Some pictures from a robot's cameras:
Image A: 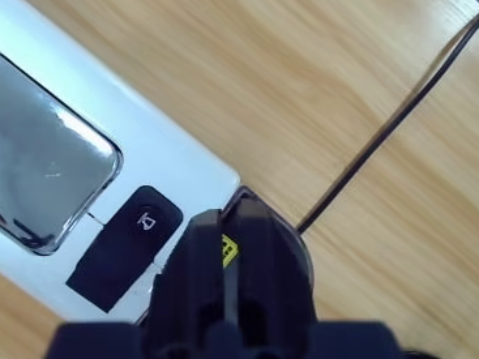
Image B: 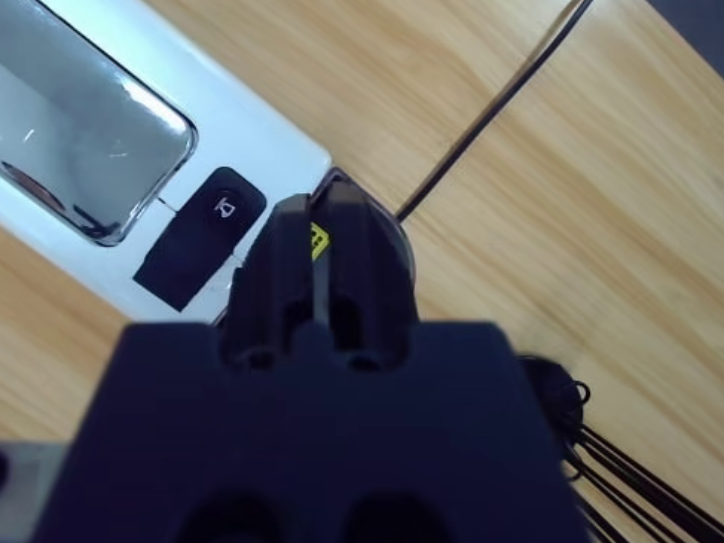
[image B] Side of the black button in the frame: left.
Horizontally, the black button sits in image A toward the left.
